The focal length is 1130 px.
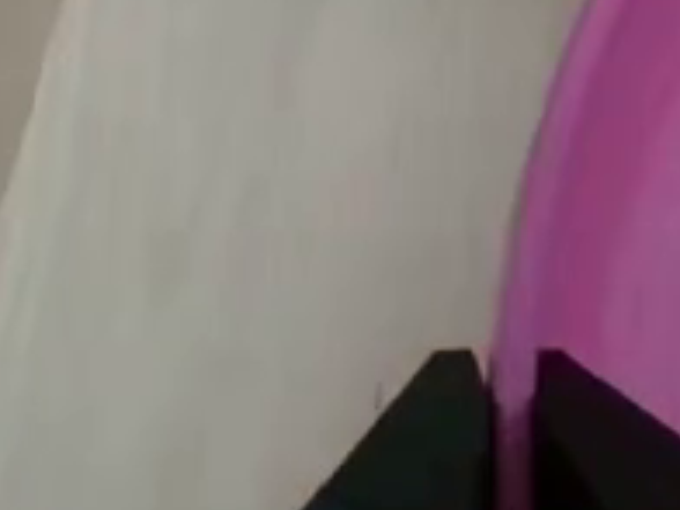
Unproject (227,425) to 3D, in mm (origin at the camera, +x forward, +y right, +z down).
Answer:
(191, -19, 28)

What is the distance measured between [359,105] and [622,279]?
9.6 cm

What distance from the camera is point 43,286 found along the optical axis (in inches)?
7.79

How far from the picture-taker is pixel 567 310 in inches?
4.45

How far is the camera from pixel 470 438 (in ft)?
0.276

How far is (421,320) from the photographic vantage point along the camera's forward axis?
19.5cm

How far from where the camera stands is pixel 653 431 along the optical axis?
0.280ft

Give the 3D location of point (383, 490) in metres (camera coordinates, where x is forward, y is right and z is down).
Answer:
(0.075, 0.003, 0.015)

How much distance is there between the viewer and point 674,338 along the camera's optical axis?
0.394 feet

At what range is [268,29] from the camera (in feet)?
0.689

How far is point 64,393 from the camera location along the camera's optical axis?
0.632 feet

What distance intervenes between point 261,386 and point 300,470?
0.015 meters

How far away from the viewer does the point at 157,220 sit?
0.201m

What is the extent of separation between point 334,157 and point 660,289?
0.093 metres

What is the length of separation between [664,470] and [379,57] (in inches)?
5.57

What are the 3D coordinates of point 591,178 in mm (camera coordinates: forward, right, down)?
(115, 26, -8)

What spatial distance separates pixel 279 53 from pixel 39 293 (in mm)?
61

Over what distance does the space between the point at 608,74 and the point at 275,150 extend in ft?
0.327
